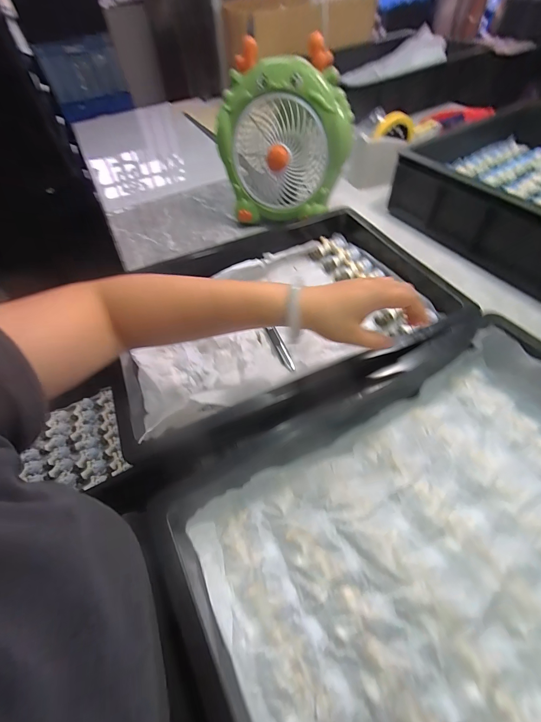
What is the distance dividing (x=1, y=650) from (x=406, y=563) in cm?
28.8

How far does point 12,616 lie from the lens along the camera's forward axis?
0.147 meters

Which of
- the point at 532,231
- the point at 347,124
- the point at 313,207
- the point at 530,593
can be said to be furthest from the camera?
the point at 313,207

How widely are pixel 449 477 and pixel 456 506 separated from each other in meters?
0.028

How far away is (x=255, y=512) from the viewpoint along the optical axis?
1.022 ft

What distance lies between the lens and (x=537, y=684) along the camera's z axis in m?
0.225

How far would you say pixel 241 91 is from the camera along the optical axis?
53.0 centimetres

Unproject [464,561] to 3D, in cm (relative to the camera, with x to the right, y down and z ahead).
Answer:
(17.2, 17.9, 27.2)

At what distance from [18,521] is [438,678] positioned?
31.7cm

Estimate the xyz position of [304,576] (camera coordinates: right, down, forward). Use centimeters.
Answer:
(3.1, 19.9, 28.1)

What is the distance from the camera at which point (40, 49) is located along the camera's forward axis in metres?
1.394

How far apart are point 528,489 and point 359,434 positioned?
0.553 feet

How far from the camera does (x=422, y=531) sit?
290 millimetres

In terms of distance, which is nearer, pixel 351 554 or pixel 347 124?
pixel 351 554

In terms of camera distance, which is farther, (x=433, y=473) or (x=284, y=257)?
(x=284, y=257)

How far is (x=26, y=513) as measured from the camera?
0.173 meters

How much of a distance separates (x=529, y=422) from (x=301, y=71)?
0.594 m

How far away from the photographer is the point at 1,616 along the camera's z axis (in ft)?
0.475

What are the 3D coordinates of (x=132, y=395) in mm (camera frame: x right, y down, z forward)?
(-185, 47, 413)

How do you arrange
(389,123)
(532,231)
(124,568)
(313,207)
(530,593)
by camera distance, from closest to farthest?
(124,568) < (530,593) < (532,231) < (313,207) < (389,123)

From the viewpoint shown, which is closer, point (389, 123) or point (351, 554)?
point (351, 554)

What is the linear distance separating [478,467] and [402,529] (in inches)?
4.37

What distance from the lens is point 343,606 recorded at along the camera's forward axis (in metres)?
0.263
